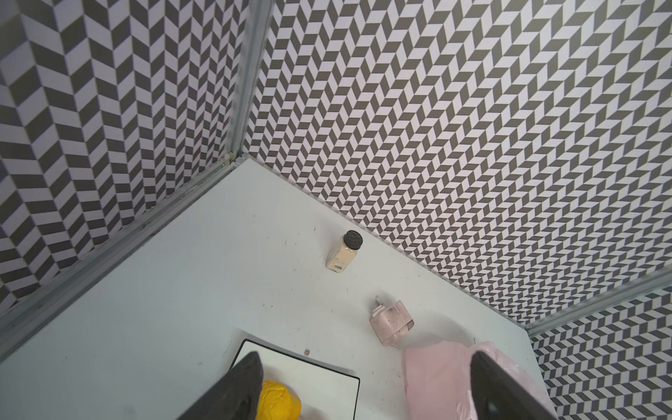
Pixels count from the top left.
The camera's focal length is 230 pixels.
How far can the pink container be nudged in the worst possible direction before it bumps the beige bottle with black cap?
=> 3.9 inches
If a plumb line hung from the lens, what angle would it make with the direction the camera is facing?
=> 52°
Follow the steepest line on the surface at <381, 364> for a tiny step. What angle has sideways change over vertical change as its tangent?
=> 90°
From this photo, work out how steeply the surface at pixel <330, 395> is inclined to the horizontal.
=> 7°
